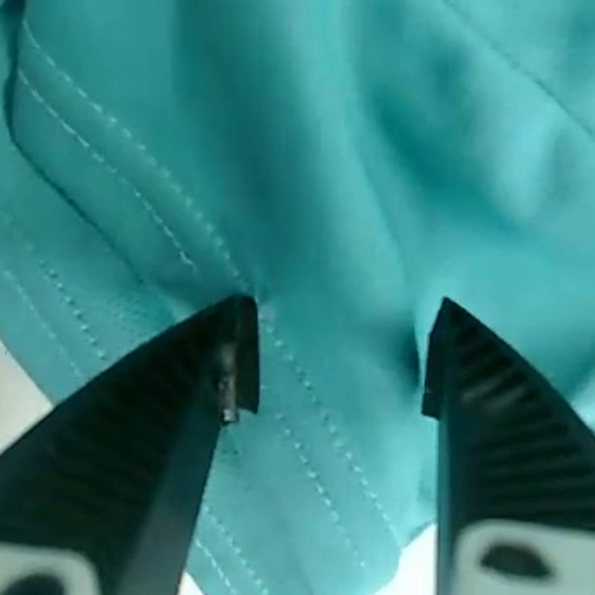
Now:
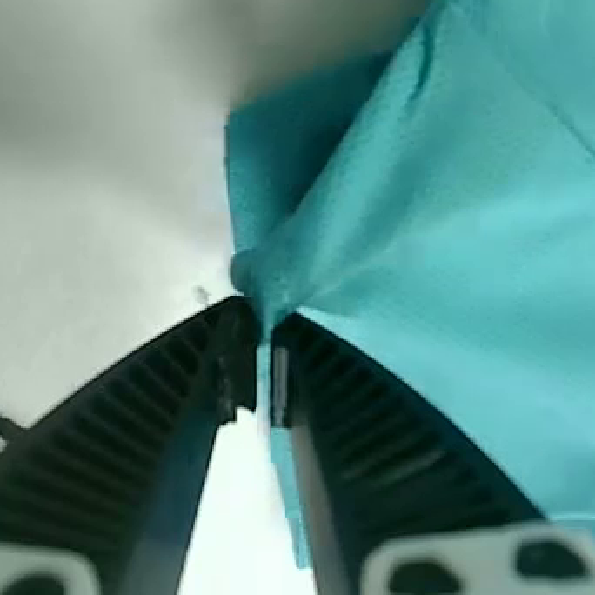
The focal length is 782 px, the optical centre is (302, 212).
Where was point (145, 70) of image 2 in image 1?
out of view
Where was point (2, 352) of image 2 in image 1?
out of view
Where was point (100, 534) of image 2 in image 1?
on the gripper
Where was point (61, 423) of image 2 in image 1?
on the gripper
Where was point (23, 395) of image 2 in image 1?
out of view
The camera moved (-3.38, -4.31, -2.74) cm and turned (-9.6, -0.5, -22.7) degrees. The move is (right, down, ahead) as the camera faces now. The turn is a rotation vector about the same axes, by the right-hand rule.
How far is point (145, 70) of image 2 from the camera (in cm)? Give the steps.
In image 1: out of view, so can't triangulate
Estimated depth ≈ 13.8 cm
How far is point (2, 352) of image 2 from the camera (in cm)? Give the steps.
In image 1: out of view, so can't triangulate
Estimated depth ≈ 16.4 cm
